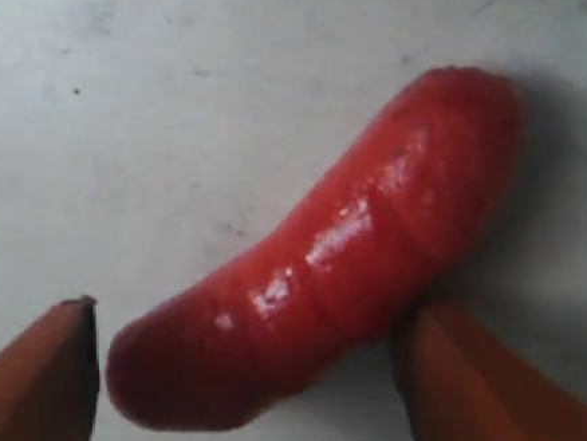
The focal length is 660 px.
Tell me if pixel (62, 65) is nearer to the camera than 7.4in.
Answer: Yes.
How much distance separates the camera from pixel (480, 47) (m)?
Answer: Approximately 0.123m.
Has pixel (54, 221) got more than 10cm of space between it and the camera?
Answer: Yes.
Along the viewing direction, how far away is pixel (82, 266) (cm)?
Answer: Approximately 15.4cm.
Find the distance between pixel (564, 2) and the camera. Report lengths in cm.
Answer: Approximately 11.8cm.
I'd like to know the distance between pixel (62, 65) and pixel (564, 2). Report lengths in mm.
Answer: Approximately 102mm.
